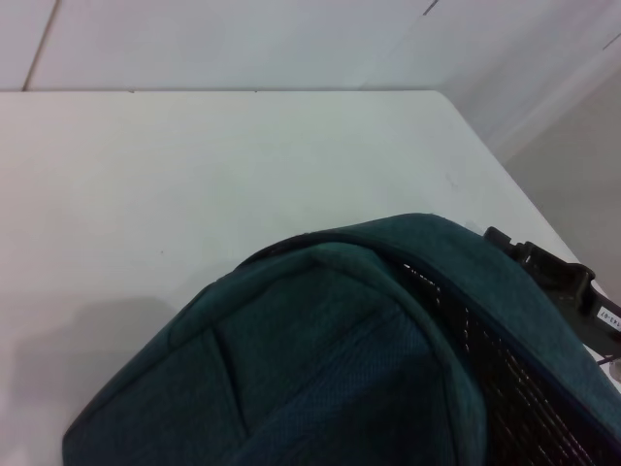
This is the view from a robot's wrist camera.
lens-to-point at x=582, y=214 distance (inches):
63.9
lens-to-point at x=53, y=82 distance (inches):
15.2
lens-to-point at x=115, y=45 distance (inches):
15.3
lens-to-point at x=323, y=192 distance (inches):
20.4
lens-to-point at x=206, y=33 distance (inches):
16.9
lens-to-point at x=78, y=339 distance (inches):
12.1
